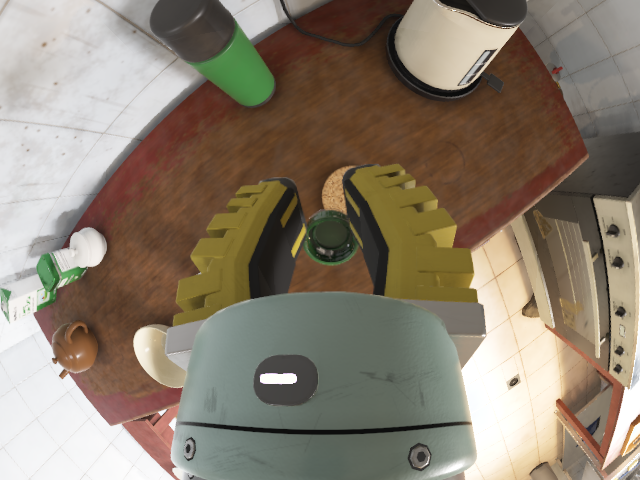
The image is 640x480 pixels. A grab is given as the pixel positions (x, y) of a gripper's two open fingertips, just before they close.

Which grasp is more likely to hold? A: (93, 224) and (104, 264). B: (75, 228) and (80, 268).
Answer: B

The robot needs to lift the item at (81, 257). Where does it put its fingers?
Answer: [[78, 229], [87, 269]]

